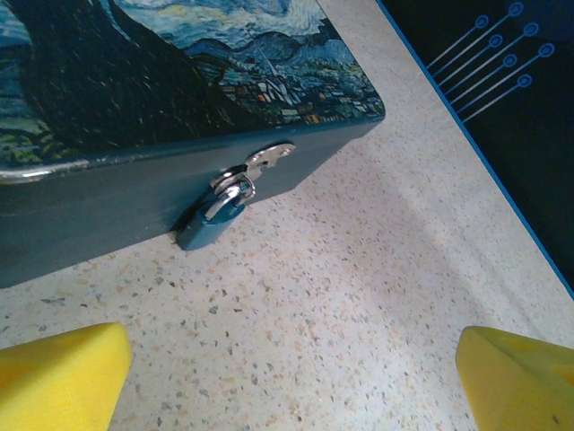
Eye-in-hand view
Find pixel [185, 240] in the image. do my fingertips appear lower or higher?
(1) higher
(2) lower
(2)

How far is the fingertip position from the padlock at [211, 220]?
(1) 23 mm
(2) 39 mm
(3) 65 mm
(3)

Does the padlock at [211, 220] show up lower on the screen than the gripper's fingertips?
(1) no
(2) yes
(1)

